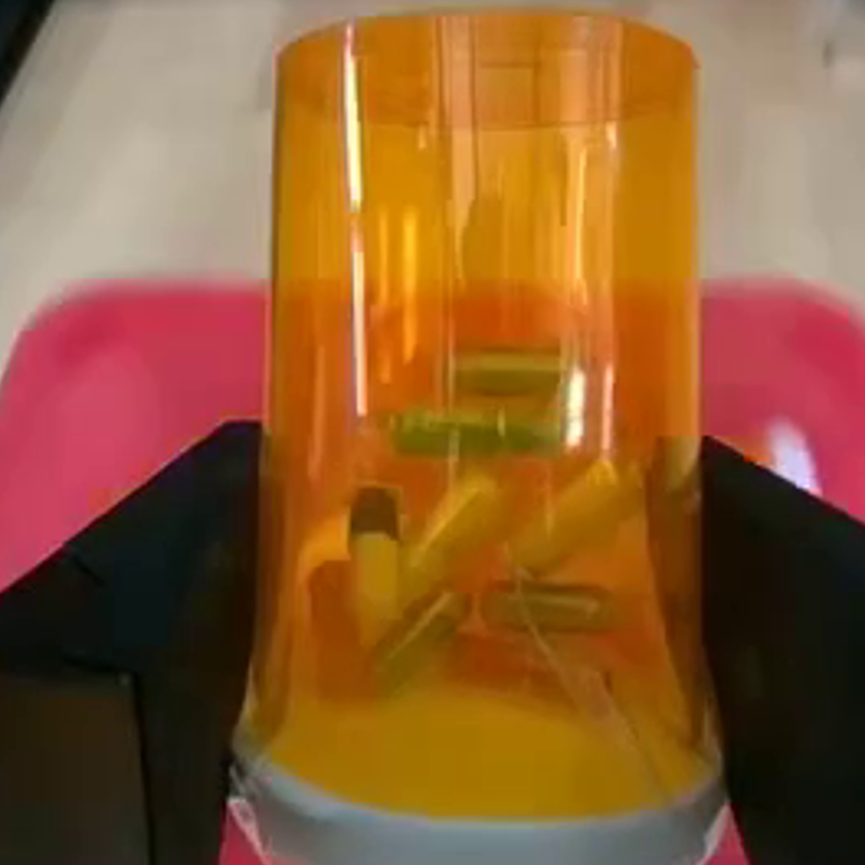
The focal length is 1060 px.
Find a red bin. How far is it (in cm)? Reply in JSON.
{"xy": [67, 473], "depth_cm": 24.6}
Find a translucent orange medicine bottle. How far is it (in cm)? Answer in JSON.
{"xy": [483, 411], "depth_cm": 8.4}
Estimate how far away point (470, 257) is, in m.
0.09
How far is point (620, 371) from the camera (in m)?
0.09
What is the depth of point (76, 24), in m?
0.42
